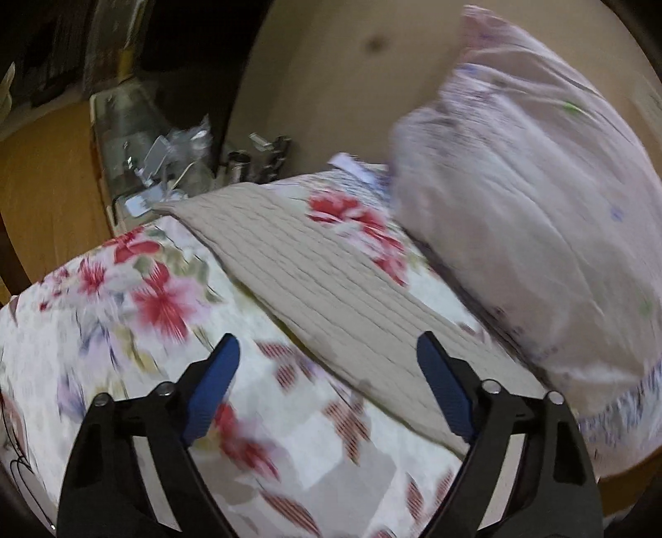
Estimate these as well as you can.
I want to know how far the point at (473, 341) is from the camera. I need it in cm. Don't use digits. twenty-five centimetres
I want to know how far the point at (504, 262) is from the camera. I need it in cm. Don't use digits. twenty-one centimetres
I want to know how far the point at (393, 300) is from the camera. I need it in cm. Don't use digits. twenty-two centimetres
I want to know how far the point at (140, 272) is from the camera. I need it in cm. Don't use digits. fourteen centimetres
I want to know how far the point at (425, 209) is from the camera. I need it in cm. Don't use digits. twenty-six centimetres
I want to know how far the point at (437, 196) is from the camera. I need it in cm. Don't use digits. twenty-five centimetres
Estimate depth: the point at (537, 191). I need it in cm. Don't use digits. eighteen centimetres
